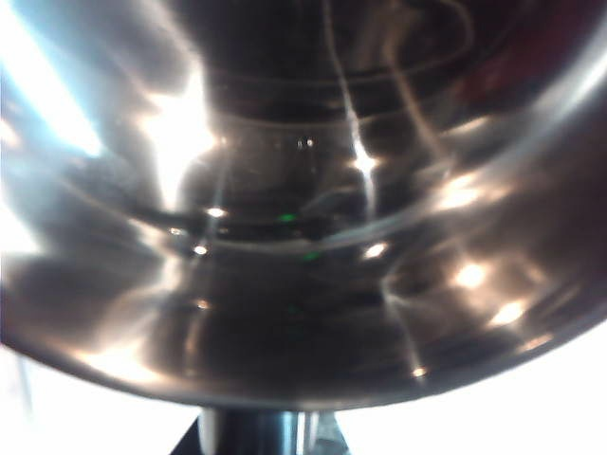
Input: Who is nearer to the camera, the surface at [396, 413] or the surface at [7, 359]?
Output: surface at [7, 359]
Input: Find the distance between the surface at [98, 425] and the camera. In centimetres, please. Round it. Leave out the unit.
Output: 17
Input: How much distance lies between the surface at [98, 425] and the surface at [396, 413], point to point in centimetres? Round it. Leave out the unit.
Output: 14
